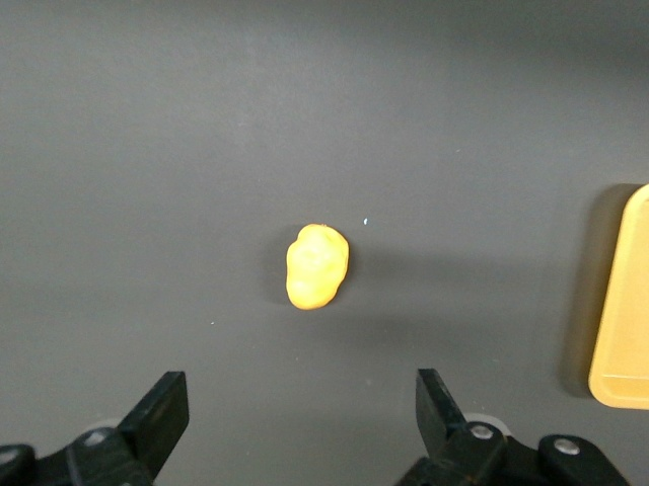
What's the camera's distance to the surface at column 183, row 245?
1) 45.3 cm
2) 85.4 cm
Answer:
1
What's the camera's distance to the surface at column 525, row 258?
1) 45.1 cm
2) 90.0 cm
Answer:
1
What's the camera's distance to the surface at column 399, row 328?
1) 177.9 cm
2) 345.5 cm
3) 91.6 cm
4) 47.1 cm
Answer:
4
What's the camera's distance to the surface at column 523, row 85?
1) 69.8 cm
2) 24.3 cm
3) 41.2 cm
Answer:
3
